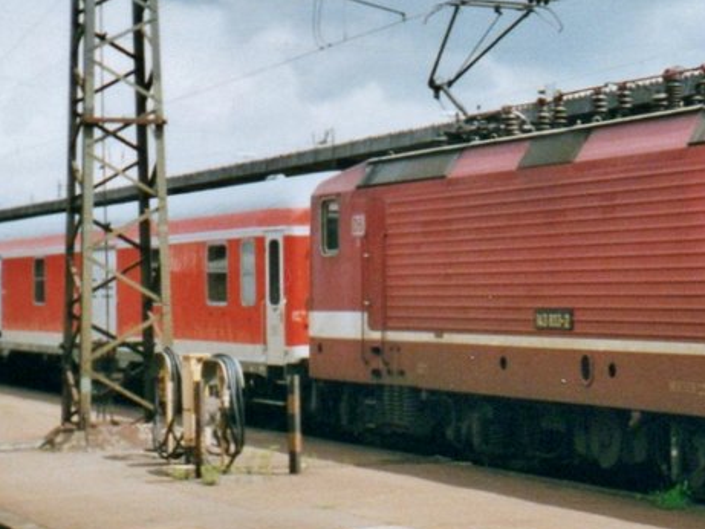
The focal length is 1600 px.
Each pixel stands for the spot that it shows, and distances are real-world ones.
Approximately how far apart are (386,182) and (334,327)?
7.00 ft

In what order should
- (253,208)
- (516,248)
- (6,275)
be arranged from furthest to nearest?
(6,275) → (253,208) → (516,248)

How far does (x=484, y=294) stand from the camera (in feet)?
52.0

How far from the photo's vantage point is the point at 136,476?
15897 millimetres

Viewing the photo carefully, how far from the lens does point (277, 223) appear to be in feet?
70.8

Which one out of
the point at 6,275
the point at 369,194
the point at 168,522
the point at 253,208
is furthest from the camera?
the point at 6,275

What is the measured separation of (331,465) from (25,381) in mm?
19191

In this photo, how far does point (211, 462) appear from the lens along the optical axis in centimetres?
1665

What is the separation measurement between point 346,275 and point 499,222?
3.60 meters

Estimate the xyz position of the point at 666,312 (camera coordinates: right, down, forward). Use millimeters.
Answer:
(2571, 397, 12987)

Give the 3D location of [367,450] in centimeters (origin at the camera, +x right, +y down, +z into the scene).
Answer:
(18, 212, 1840)

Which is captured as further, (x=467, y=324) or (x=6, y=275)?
(x=6, y=275)

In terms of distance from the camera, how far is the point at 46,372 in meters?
32.7

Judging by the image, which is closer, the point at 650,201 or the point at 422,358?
the point at 650,201

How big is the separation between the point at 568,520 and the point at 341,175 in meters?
8.28

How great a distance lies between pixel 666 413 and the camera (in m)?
13.1

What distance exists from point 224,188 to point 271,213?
2.91 m

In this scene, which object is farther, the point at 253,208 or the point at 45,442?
the point at 253,208

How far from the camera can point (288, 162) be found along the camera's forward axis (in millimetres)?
36301

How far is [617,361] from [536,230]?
182cm

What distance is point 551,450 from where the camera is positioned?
15829 mm

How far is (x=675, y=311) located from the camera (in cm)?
1286

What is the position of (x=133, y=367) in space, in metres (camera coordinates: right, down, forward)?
(-3.49, 1.67, 26.63)
